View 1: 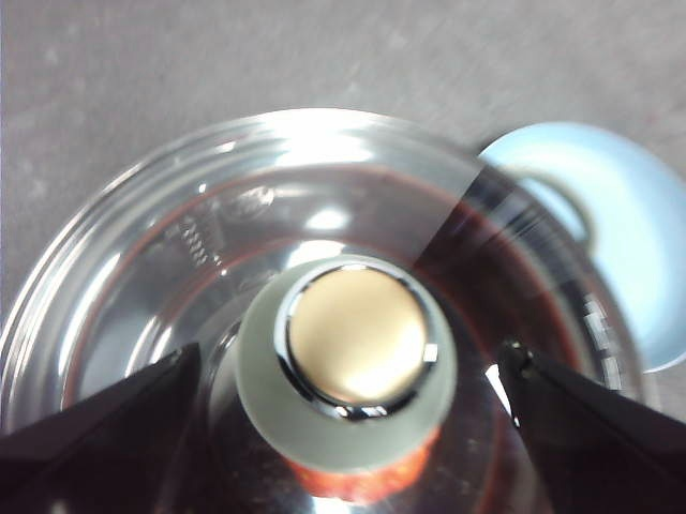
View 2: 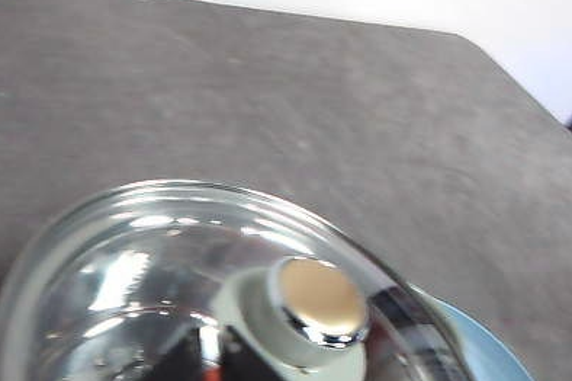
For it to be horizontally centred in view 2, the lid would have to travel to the right.
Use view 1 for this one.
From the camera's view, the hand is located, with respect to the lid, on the right.
